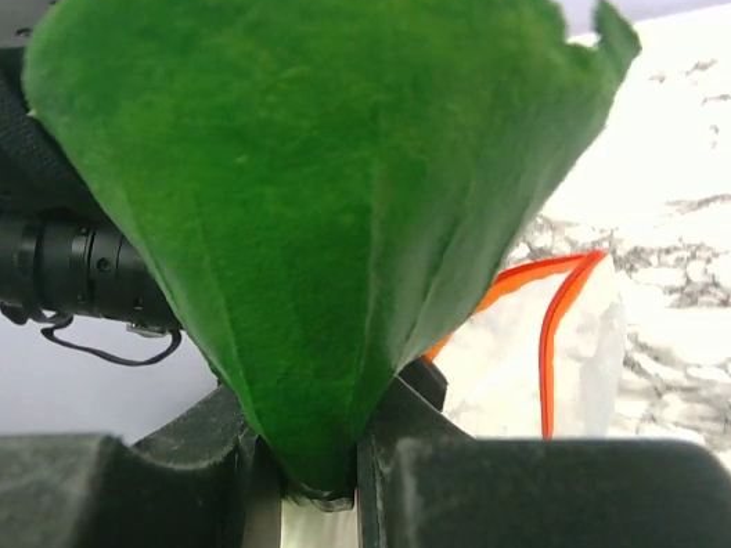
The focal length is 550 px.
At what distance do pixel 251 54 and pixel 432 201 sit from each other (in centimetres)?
3.1

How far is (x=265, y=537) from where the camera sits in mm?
79

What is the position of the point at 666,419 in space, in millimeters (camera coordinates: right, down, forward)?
(209, 101, 381)

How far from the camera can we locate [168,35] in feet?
0.202

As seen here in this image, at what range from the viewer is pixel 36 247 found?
203mm

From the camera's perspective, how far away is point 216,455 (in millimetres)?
68

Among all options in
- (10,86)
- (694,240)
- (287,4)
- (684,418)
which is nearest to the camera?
(287,4)

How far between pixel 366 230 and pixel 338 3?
0.092 ft

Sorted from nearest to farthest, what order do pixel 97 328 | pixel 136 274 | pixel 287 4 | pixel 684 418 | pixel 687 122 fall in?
pixel 287 4, pixel 136 274, pixel 684 418, pixel 687 122, pixel 97 328

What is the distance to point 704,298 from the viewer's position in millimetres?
413

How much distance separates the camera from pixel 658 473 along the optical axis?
3.3cm

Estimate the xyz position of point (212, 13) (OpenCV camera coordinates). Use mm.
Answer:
(-17, -29, 60)

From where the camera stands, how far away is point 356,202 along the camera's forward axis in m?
0.072

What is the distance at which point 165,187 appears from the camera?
0.071 meters

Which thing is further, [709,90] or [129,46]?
[709,90]

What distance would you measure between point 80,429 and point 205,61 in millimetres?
787

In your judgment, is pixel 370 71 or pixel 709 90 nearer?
pixel 370 71

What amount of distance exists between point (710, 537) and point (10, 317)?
25.6 centimetres

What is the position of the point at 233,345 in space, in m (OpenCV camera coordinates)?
(-0.020, 0.011, 0.081)

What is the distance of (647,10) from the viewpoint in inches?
24.92

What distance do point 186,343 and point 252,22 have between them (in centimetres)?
76.8

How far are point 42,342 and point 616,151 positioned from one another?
706 millimetres
